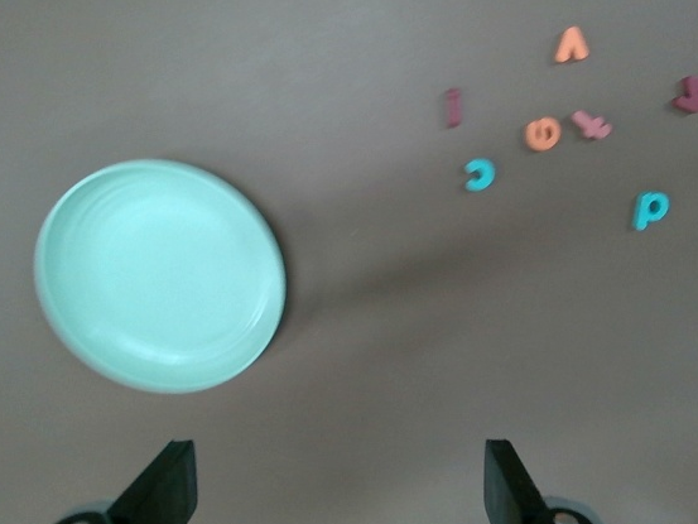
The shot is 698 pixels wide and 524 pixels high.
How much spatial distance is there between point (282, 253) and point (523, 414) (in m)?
0.279

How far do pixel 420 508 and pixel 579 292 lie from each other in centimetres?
27.3

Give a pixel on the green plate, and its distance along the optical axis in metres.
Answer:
(162,274), 0.425 metres

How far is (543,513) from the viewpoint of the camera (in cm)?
10.8

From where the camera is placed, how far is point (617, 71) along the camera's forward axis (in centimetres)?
38.0

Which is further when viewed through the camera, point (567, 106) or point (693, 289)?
point (693, 289)

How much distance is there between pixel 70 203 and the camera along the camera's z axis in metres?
0.390

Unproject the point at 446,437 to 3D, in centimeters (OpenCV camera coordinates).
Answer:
(9.6, 17.3, 47.5)

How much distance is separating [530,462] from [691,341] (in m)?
0.194

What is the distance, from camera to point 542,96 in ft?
1.267

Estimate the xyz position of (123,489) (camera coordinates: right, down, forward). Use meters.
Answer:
(-0.225, 0.226, 0.493)

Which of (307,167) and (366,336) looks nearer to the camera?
(307,167)

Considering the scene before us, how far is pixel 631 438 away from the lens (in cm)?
47.5

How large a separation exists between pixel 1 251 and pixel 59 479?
0.231 m

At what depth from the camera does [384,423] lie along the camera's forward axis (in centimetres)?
47.0

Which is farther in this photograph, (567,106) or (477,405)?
(477,405)

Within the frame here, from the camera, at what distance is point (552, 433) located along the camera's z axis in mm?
474

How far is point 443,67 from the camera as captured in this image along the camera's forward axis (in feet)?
1.250
